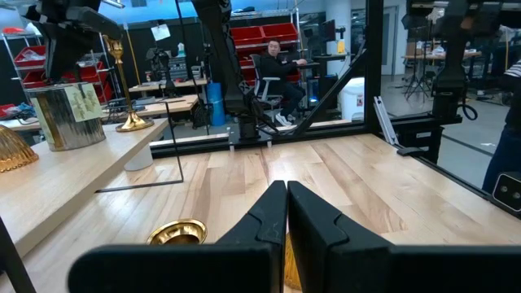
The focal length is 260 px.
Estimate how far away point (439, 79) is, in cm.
75.8
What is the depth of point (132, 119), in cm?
48.9
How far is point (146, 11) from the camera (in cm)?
434.7
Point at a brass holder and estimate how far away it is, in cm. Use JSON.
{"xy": [134, 124], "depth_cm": 47.4}
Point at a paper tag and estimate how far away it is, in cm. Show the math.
Pixel: (85, 106)
Edge pixels: (71, 106), (96, 97)
Size in the image = √((96 - 71)² + (106 - 97)²) = 27 px
Physical size ≈ 3.7 cm
Depth = focal length × physical size / size in the image = 260 × 3.7 / 27 = 35.6 cm
